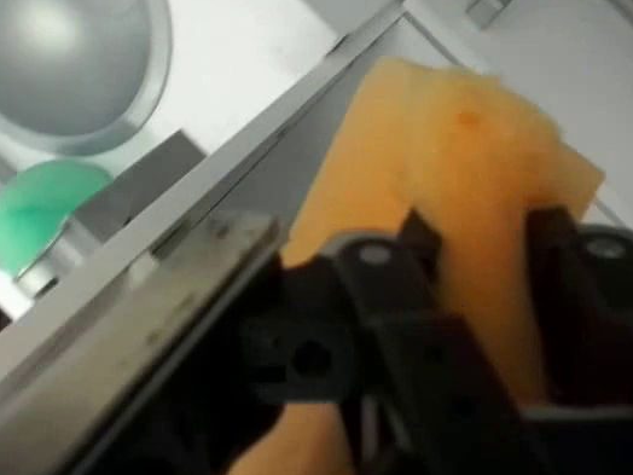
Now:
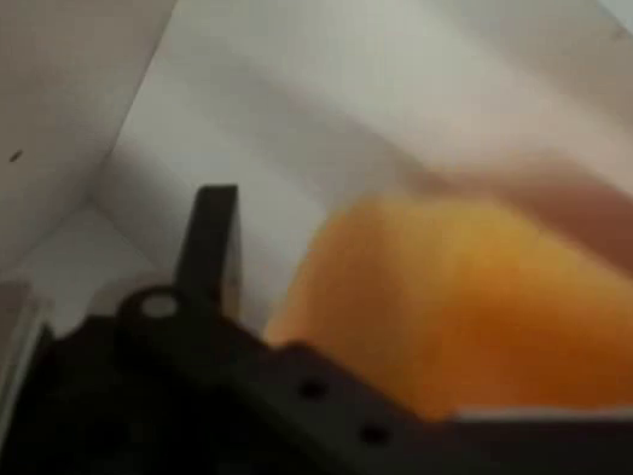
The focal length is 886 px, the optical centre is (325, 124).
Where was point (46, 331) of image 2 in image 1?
on the gripper
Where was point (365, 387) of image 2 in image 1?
on the gripper
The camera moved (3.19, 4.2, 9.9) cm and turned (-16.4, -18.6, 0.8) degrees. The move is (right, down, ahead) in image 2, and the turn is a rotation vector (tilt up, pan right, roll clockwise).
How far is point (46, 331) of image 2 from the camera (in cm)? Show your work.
Match in image 1: it moves with the camera, so can't triangulate
Depth ≈ 11.4 cm
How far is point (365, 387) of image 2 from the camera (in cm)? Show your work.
Match in image 1: it moves with the camera, so can't triangulate
Depth ≈ 9.4 cm
